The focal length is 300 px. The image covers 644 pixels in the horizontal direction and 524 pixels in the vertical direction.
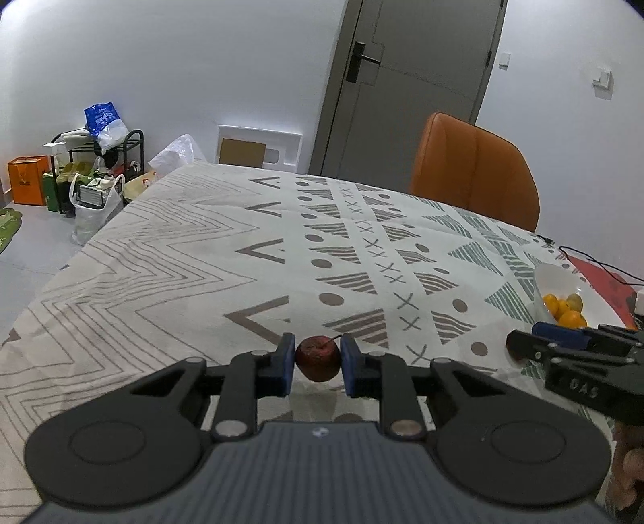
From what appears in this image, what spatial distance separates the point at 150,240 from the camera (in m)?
0.24

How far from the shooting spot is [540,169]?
3.279 feet

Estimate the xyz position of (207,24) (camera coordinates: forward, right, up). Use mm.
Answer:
(1076, -582, 1264)

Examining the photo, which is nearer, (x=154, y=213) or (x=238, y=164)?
(x=154, y=213)

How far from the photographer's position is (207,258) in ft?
0.78

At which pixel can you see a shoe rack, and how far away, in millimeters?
(97, 169), 1258 millimeters

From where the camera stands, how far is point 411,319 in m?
0.23

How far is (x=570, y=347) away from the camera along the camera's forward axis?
144 mm

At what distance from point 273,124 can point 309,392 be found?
1568 millimetres

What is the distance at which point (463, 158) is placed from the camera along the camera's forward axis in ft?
2.26

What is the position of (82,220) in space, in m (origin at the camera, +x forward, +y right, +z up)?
(1.180, -1.233, 0.253)

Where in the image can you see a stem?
(335,338)

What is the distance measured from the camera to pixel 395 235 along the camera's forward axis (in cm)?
33.8

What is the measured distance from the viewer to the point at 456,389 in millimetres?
73

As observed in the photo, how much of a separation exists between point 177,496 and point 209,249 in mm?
232

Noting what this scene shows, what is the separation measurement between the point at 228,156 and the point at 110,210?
0.69m

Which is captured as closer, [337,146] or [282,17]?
[282,17]

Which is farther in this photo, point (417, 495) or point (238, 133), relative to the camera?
point (238, 133)

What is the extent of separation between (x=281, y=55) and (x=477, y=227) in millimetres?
1375
